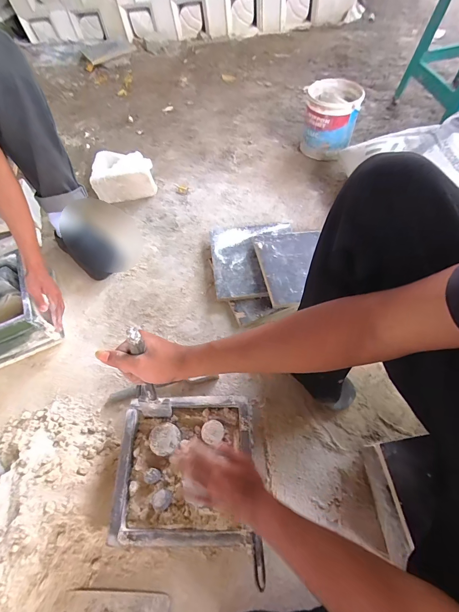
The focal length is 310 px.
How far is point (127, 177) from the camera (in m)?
1.00
